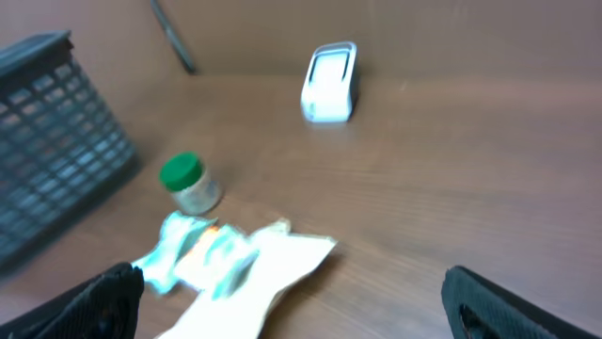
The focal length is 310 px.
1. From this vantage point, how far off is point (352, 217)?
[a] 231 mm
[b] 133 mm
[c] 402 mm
c
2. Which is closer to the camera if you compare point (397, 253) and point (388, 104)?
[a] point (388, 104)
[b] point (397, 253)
b
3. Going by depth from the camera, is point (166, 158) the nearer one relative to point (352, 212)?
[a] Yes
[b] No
b
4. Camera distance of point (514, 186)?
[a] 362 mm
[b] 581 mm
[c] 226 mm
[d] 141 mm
a
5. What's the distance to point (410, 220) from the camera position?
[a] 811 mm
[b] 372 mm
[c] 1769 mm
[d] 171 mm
b
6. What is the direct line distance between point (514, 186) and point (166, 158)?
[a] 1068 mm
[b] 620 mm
b
